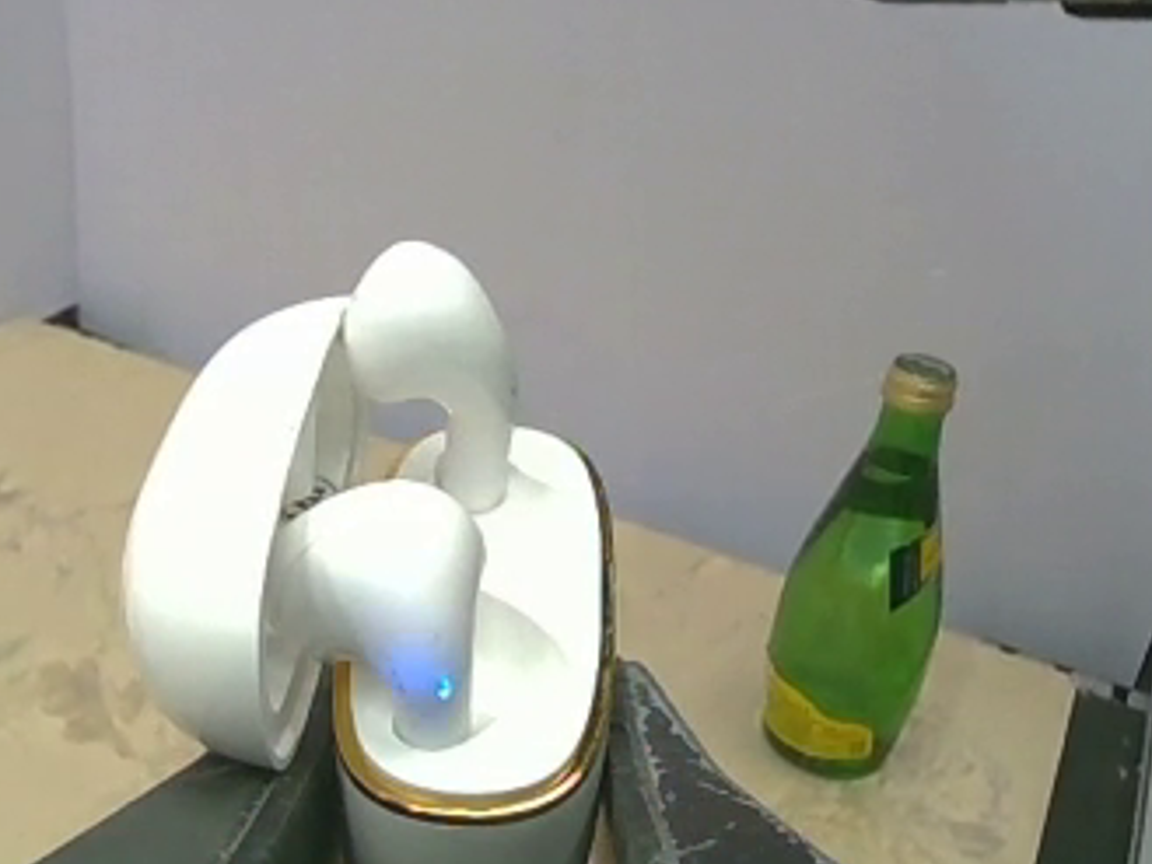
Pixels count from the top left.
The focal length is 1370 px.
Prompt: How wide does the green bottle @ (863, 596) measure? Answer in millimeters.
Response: 57 millimeters

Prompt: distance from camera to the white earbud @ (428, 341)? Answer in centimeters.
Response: 12.2 centimeters

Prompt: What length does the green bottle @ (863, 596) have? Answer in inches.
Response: 7.3 inches

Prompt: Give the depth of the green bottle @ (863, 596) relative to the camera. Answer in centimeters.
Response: 55.5 centimeters

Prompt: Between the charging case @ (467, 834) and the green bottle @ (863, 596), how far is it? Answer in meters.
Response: 0.472 meters

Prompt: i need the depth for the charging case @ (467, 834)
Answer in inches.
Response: 4.0 inches

